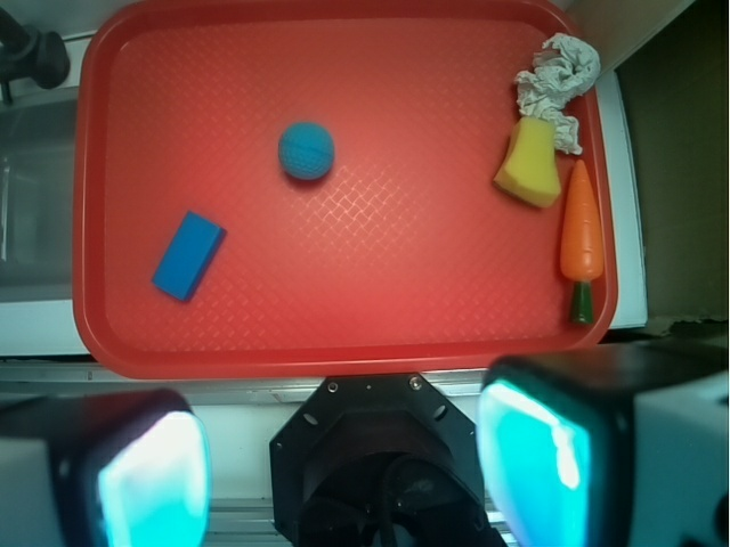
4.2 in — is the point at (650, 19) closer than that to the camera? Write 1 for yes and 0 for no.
0

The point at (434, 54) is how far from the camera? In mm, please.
294

